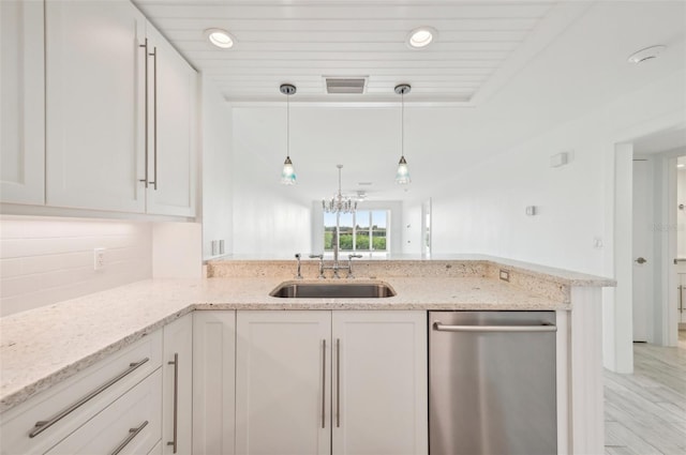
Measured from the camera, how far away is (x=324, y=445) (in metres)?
1.31

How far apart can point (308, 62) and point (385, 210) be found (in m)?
9.27

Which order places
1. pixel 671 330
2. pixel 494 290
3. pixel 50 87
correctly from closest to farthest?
pixel 50 87 < pixel 494 290 < pixel 671 330

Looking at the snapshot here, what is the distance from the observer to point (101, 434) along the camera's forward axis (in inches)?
33.9

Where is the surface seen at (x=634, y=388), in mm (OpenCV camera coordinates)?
(2392, 1322, 2311)

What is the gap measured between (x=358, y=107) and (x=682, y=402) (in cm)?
336

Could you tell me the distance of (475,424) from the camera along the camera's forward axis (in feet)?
4.30

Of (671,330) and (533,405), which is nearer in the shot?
(533,405)

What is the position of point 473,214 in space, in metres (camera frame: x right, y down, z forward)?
(2.41, -0.24, 5.20)

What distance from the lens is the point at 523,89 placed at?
7.31ft

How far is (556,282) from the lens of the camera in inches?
53.2

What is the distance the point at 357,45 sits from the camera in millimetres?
1651

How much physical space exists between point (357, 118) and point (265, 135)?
1111mm

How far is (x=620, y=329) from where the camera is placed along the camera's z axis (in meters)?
2.55

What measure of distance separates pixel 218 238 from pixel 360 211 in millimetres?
9016

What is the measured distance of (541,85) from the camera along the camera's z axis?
216 cm

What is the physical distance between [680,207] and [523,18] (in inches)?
173

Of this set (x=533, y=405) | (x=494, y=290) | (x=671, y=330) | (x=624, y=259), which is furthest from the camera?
(x=671, y=330)

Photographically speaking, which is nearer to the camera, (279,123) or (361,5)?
(361,5)

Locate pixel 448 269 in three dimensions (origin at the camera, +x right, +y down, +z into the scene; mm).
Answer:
(759, 301, 2021)

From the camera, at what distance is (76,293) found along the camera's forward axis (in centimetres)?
137

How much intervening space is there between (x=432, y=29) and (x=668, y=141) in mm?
2837

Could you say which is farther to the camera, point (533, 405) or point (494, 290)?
point (494, 290)
